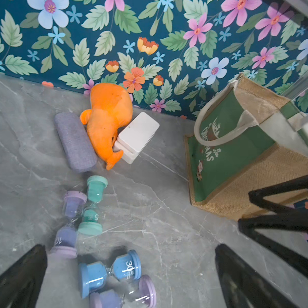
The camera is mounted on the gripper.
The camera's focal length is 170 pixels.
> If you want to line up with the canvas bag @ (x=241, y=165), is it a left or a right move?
Hmm, right.
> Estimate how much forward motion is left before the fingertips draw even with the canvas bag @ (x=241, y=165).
Around 9.4 in forward.
